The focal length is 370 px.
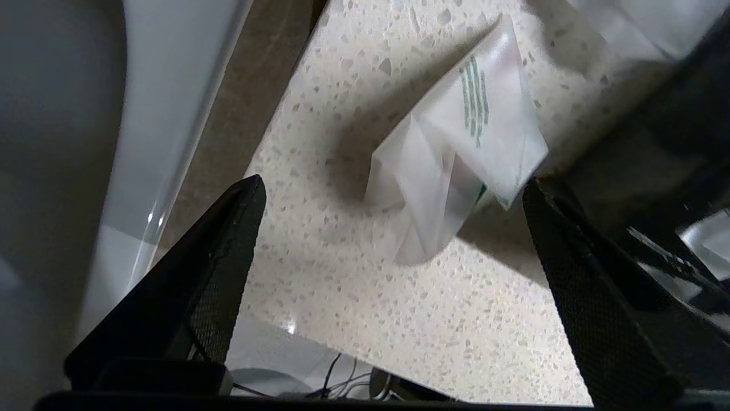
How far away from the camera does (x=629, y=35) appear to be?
0.360 ft

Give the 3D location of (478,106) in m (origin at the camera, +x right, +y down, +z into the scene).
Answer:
(0.033, -0.031, 0.110)

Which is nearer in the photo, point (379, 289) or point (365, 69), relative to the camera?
point (365, 69)

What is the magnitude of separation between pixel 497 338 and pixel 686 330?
6.01 inches

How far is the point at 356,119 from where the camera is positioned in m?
0.14

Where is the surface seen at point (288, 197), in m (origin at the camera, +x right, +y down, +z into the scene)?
(-0.035, -0.005, 0.165)

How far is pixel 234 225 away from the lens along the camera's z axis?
10.0cm

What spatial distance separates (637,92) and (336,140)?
0.379 ft

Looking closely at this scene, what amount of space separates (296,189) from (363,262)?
5.1 centimetres

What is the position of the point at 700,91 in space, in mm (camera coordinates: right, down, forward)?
(115, -41, 126)

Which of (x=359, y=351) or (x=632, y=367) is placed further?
(x=359, y=351)

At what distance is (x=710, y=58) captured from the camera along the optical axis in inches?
4.73

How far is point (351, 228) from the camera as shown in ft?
0.57

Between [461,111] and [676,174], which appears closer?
[461,111]

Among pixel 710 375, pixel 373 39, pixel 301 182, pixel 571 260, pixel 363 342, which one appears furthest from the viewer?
pixel 363 342

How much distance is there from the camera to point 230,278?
3.78 inches

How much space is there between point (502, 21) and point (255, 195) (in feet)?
0.33

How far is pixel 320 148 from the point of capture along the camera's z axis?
152mm

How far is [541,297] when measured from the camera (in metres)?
0.20

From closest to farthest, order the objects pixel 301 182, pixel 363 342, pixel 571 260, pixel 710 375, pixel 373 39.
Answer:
1. pixel 710 375
2. pixel 571 260
3. pixel 373 39
4. pixel 301 182
5. pixel 363 342

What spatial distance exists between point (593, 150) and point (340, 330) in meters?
0.15

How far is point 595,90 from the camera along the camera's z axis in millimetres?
137

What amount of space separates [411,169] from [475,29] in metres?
0.06
